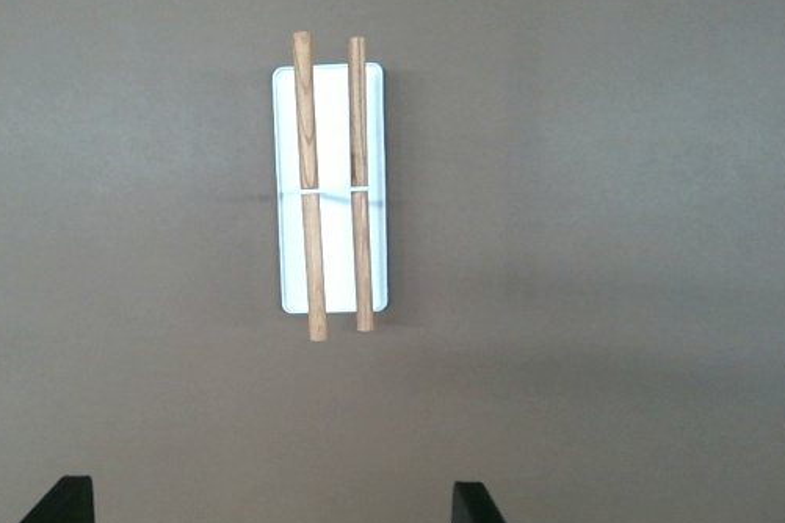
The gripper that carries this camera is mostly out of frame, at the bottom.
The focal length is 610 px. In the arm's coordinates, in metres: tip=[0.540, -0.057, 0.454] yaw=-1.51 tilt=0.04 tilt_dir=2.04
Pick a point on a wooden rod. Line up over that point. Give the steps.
Wooden rod: at (301, 38)
Where the gripper would land: (316, 320)
Offset right in the image ≈ -0.008 m
Offset up in the image ≈ 0.219 m
Image right, in the arm's axes = (cos(yaw), sin(yaw)) = (cos(-1.51), sin(-1.51)) = (0.061, -0.998)
Image up, in the arm's axes = (-sin(yaw), cos(yaw)) = (0.998, 0.061)
Move = offset right × image right + offset up × image up = -0.008 × (0.061, -0.998) + 0.219 × (0.998, 0.061) = (0.218, 0.021) m
Goal = tip + move = (0.540, -0.057) + (0.218, 0.021) = (0.758, -0.036) m
Distance to move = √(0.218² + 0.021²) = 0.219 m
Already lined up (within 0.02 m)? 0.219 ≥ 0.02, so no
